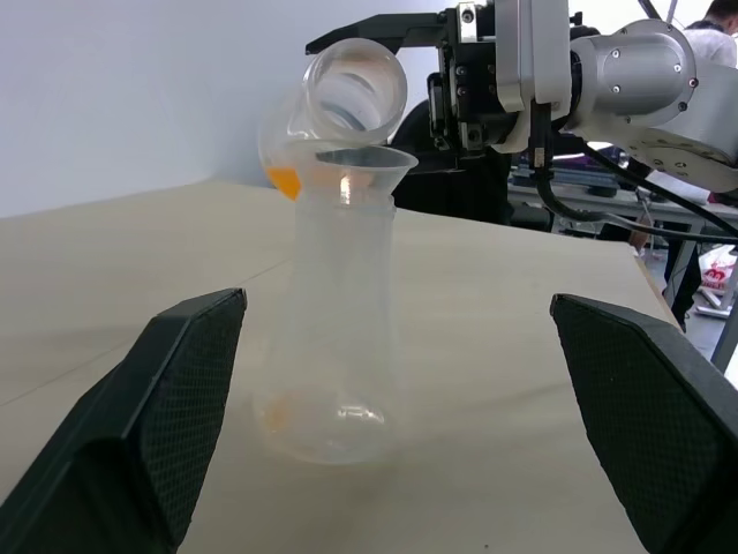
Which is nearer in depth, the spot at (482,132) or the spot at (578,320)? The spot at (578,320).
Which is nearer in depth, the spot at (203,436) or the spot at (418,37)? The spot at (203,436).
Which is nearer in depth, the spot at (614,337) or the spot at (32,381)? The spot at (614,337).
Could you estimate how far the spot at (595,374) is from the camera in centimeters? 8 centimetres.
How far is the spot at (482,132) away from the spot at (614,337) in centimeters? 17 centimetres.
